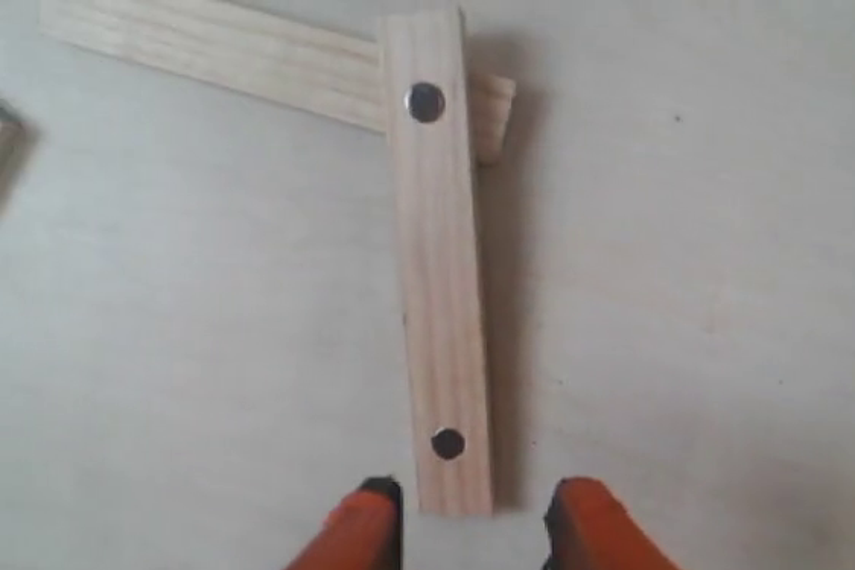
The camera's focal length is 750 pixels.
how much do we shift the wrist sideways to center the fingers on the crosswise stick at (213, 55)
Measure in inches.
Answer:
2.3 in left
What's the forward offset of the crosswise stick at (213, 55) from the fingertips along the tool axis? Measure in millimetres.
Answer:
roughly 75 mm
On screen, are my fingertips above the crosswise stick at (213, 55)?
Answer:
no
